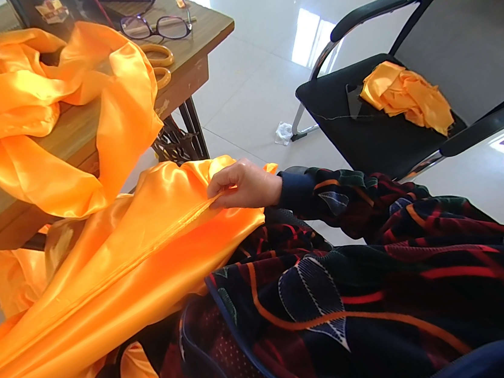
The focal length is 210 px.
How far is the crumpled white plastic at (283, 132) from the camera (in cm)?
123.9
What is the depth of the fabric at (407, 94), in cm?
76.4
